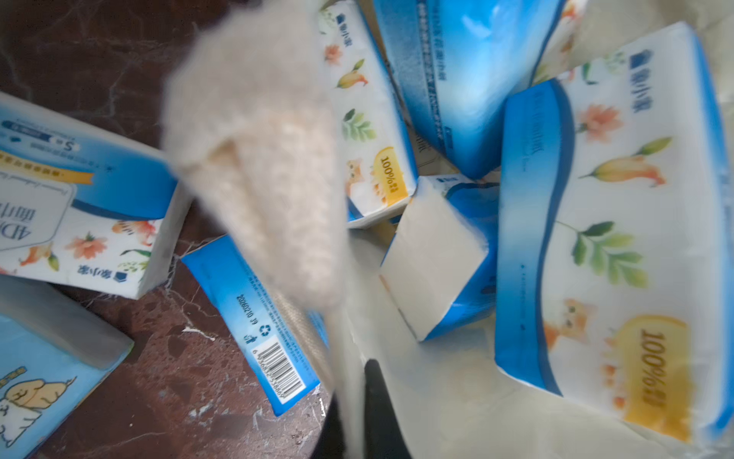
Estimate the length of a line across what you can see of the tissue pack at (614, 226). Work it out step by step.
Physical span ~ 14.3 cm
Opposite edges: (614, 53), (614, 416)
Span in pixels = 416 - 53 = 363 px
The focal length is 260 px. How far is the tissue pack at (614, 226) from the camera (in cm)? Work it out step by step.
Depth = focal length * physical span / span in pixels = 260 * 14.3 / 363 = 10.2 cm
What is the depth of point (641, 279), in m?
0.098
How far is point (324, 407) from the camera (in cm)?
27.0
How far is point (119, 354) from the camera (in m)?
0.186
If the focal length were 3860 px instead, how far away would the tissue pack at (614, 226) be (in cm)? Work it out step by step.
Depth = focal length * physical span / span in pixels = 3860 * 14.3 / 363 = 152.1 cm
